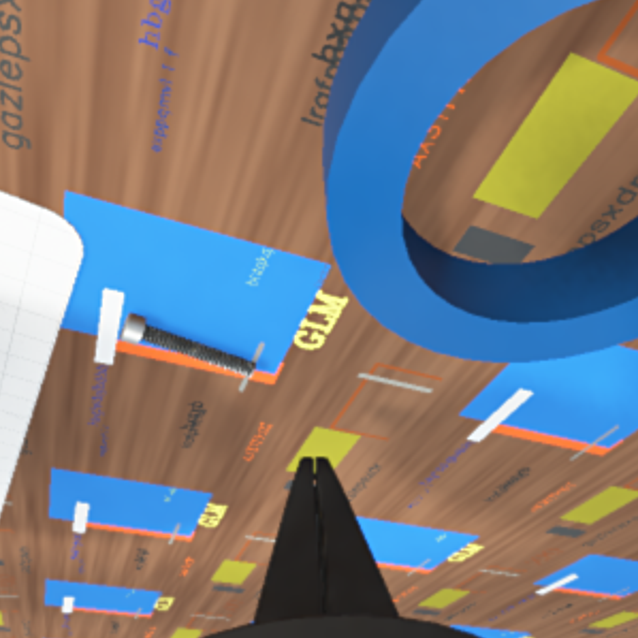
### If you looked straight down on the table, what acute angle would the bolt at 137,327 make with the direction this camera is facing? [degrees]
57 degrees

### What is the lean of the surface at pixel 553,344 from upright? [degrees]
90 degrees

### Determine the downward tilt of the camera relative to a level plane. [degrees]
45 degrees

